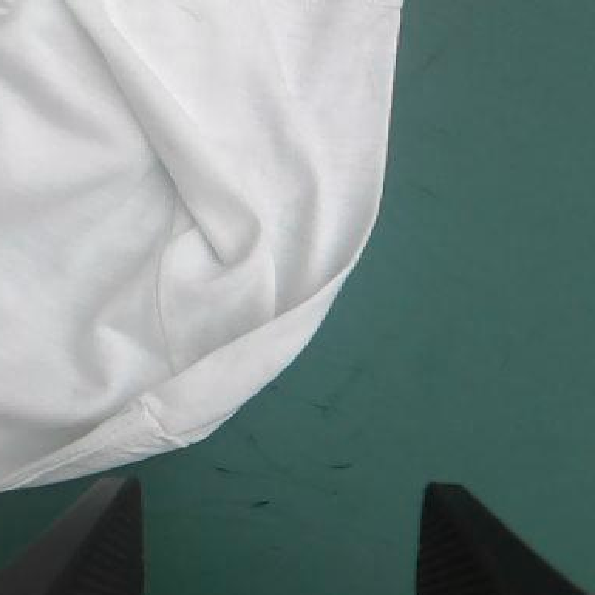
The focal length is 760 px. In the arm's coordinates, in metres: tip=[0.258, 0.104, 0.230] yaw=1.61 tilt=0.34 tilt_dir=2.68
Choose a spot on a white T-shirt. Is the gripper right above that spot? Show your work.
White T-shirt: pixel (74, 220)
Going straight down, the gripper lands at: (208, 405)
Offset right in the image: about -0.045 m
Offset up in the image: about 0.060 m
Image right, in the arm's axes = (cos(yaw), sin(yaw)) = (cos(1.61), sin(1.61)) = (-0.039, 0.999)
Image up, in the arm's axes = (-sin(yaw), cos(yaw)) = (-0.999, -0.039)
Move = offset right * image right + offset up * image up = -0.045 * (-0.039, 0.999) + 0.060 * (-0.999, -0.039) = (-0.058, -0.047) m
New position = tip + move = (0.258, 0.104) + (-0.058, -0.047) = (0.200, 0.057) m
Distance to move = sqrt((-0.058)^2 + (-0.047)^2) = 0.075 m
Lined up (within 0.02 m)? 0.075 >= 0.02, so no
